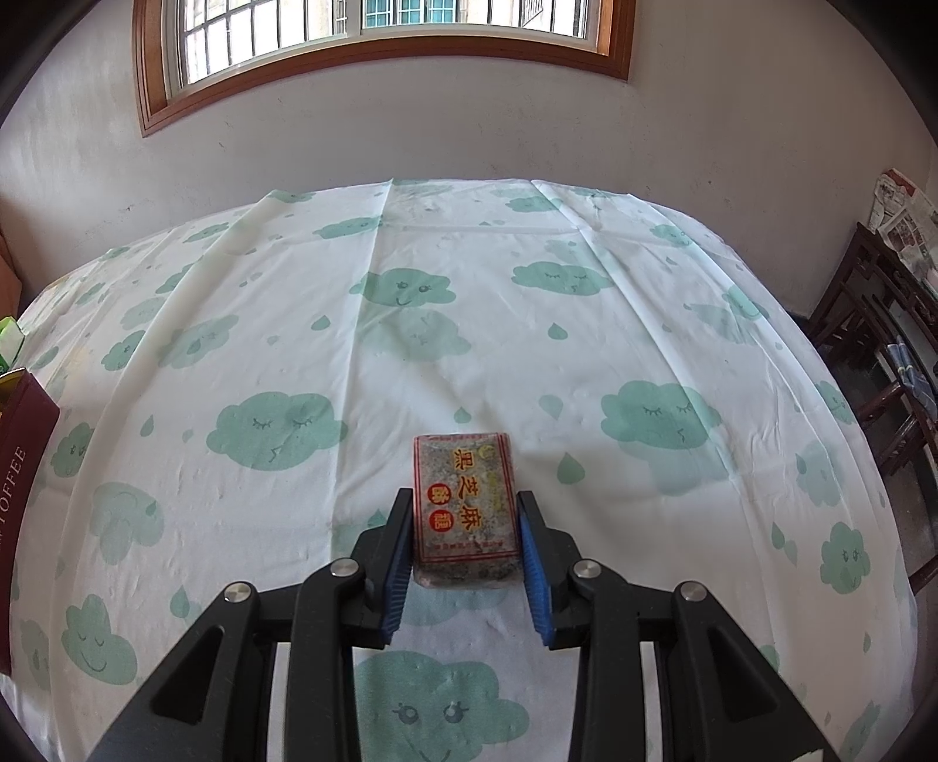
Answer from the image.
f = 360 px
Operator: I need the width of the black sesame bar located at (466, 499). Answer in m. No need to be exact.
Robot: 0.03
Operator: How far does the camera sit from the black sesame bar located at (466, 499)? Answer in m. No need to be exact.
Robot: 0.11
